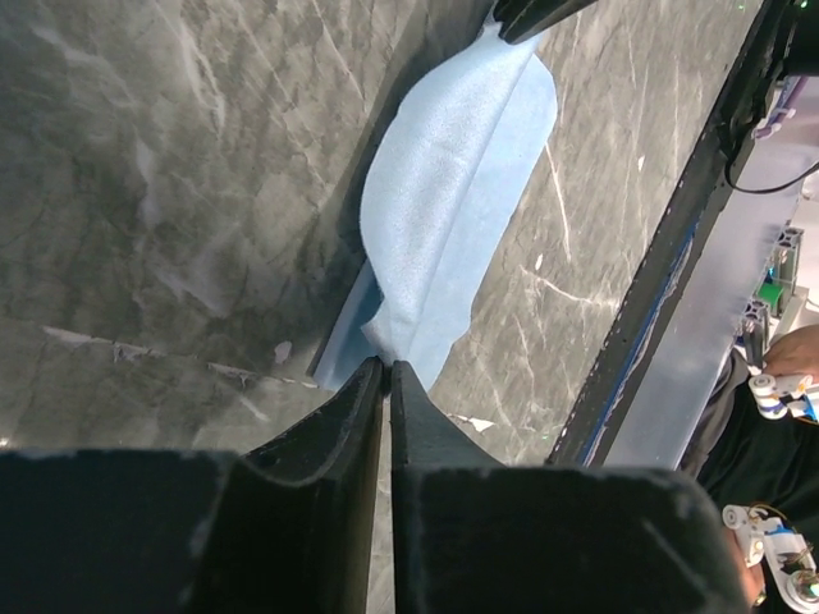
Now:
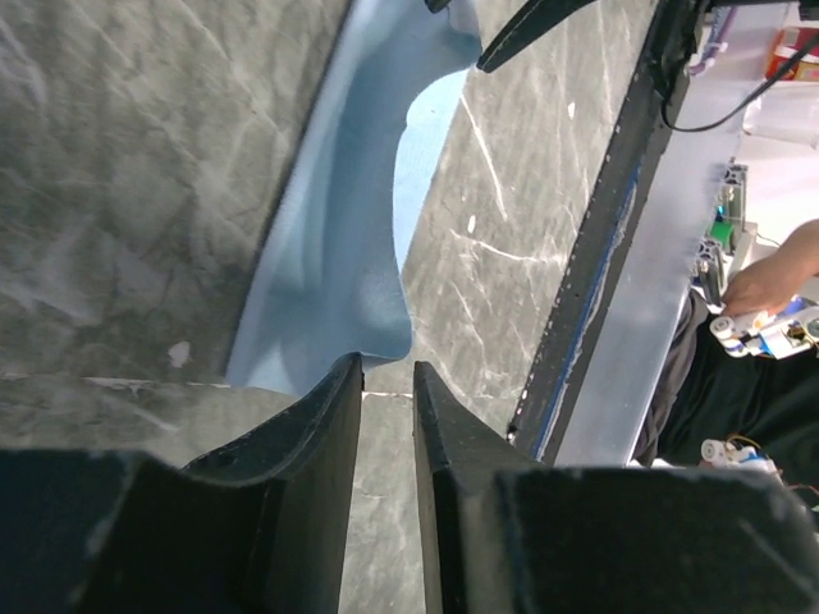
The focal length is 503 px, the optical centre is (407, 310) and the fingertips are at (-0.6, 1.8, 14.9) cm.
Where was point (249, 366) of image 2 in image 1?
[333, 371]
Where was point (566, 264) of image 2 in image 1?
[618, 309]
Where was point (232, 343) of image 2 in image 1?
[323, 347]
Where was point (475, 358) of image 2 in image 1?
[524, 390]
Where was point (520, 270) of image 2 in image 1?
[575, 310]
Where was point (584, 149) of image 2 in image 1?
[647, 200]
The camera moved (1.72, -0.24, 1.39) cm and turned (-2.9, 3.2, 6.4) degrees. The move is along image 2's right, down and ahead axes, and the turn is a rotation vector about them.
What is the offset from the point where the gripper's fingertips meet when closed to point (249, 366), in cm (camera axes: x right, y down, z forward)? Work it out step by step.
Match in image 1: (333, 371)
Lens distortion: small
With the camera's turn undone = (333, 371) rotated by (2.9, -3.2, -6.4) degrees = (310, 355)
Shift in x = 310 - 249 = 61 px
Pixels from centre = 310 - 407 = -97 px
Depth = (focal length * move right - pixels from centre * move ahead) / shift = (503 * 1.72 - (-97) * 1.39) / 61 = (865.16 - (-134.83)) / 61 = 999.99 / 61 = 16.4 cm
Right of the camera = (x - centre x) * depth / focal length = (249 - 407) * 16.4 / 503 = -5.2 cm
Down from the camera = (y - centre y) * depth / focal length = (366 - 310) * 16.4 / 503 = 1.8 cm
From the fingertips = (right, down, depth) - fingertips = (-5.2, 1.8, 16.4) - (-0.6, 1.8, 14.9) = (-4.6, 0.0, 1.5) cm
Would closing now pinch that exact spot? maybe
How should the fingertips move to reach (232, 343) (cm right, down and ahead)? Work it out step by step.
Match in image 1: (323, 347)
Lens distortion: small
With the camera's turn undone = (323, 347) rotated by (2.9, -3.2, -6.4) degrees = (297, 333)
Shift in x = 297 - 232 = 65 px
Pixels from centre = 297 - 407 = -110 px
Depth = (focal length * move right - pixels from centre * move ahead) / shift = (503 * 1.72 - (-110) * 1.39) / 65 = (865.16 - (-152.9)) / 65 = 1018.06 / 65 = 15.7 cm
Right of the camera = (x - centre x) * depth / focal length = (232 - 407) * 15.7 / 503 = -5.5 cm
Down from the camera = (y - centre y) * depth / focal length = (343 - 310) * 15.7 / 503 = 1.0 cm
From the fingertips = (right, down, depth) - fingertips = (-5.5, 1.0, 15.7) - (-0.6, 1.8, 14.9) = (-4.9, -0.8, 0.8) cm
Would closing now pinch that exact spot? maybe
